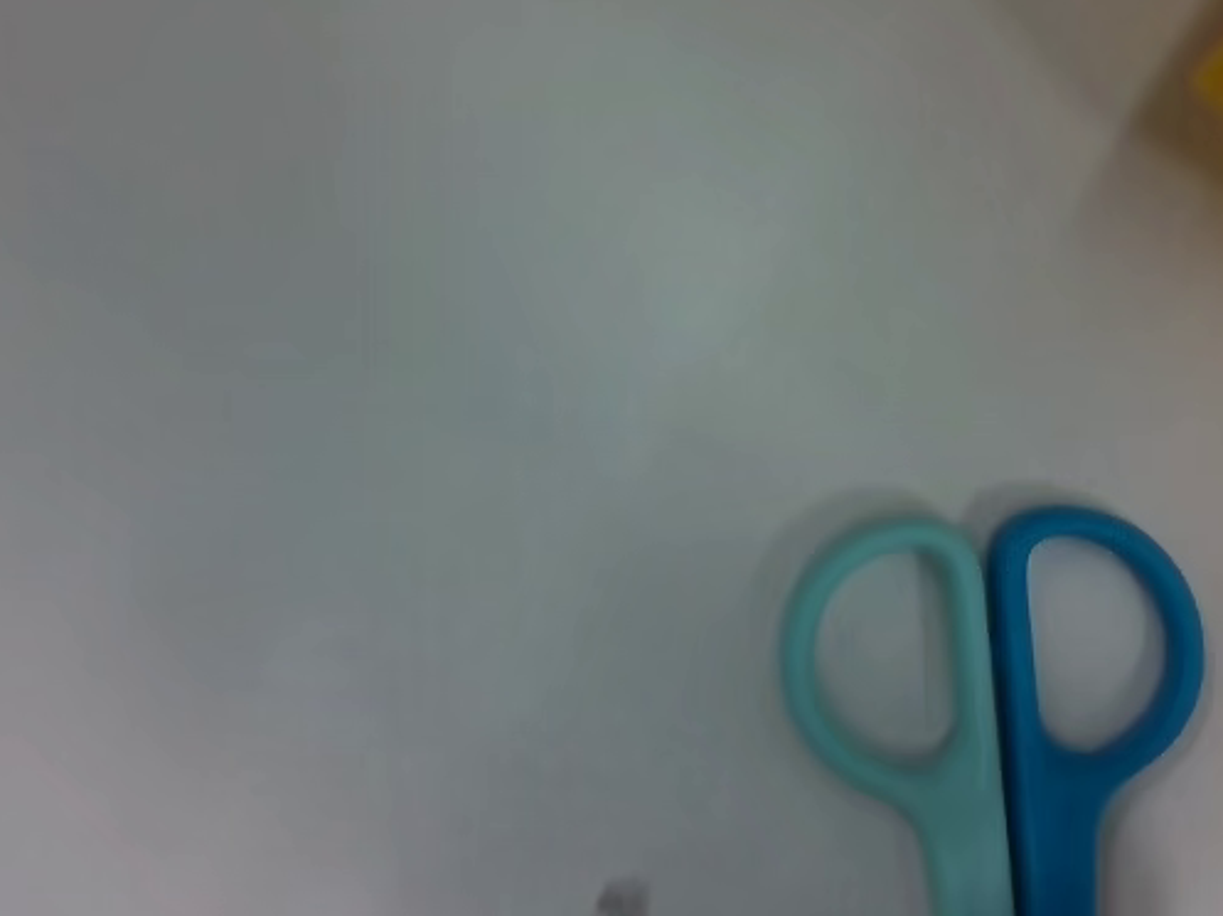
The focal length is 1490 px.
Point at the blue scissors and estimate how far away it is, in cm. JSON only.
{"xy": [1005, 806], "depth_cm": 18.4}
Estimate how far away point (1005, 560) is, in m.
0.186
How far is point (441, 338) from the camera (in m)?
0.194
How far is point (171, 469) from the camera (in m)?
0.191
